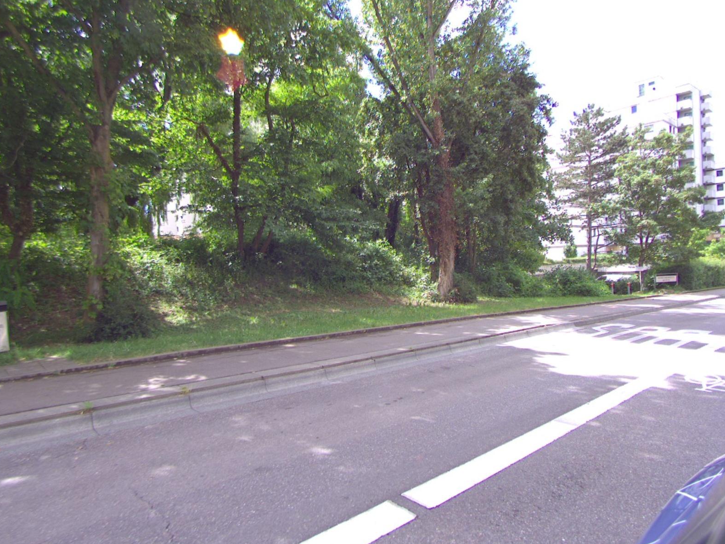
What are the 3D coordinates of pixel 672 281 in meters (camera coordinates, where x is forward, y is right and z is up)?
(30.36, 19.39, -0.59)

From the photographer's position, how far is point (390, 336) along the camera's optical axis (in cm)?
912

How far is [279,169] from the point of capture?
13939mm

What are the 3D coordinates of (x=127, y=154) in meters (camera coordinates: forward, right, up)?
(10.86, -5.84, 2.80)

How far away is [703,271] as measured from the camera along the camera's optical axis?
30.2 m

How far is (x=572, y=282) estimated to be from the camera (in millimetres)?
24797

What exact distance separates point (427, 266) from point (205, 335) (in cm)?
1345

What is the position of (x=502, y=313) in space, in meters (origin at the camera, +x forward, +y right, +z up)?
(13.58, 4.01, -1.14)

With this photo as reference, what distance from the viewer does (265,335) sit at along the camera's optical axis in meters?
8.27

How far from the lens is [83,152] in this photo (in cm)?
887

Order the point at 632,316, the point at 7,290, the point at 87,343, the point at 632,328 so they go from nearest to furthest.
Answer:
the point at 87,343, the point at 7,290, the point at 632,328, the point at 632,316

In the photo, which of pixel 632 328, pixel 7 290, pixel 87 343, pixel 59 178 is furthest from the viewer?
pixel 632 328

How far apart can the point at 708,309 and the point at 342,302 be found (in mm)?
12705

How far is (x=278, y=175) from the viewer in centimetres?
1490

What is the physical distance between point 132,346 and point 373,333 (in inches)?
178

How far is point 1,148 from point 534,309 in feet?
48.8

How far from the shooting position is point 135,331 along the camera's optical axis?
8418mm

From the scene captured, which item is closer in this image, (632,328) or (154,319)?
(154,319)

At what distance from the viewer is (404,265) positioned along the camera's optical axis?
720 inches

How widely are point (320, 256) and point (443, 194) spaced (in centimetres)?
498

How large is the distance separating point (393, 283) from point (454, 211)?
11.5 feet

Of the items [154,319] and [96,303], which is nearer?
[96,303]

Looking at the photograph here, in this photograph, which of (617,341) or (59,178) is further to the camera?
(59,178)
